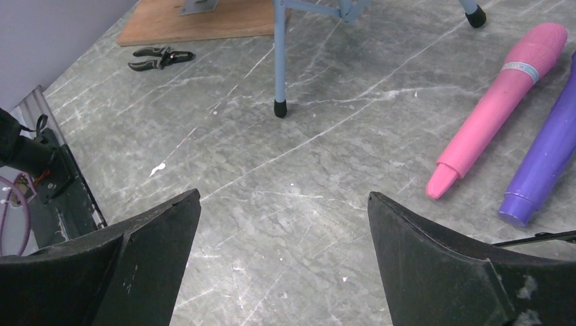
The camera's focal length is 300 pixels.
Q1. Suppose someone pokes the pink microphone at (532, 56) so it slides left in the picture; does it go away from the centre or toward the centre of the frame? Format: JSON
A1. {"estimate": "toward the centre"}

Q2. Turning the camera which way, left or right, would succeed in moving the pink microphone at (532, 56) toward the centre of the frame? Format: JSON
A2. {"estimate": "right"}

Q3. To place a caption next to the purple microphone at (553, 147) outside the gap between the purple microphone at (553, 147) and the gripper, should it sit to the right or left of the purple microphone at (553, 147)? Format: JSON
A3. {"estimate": "right"}

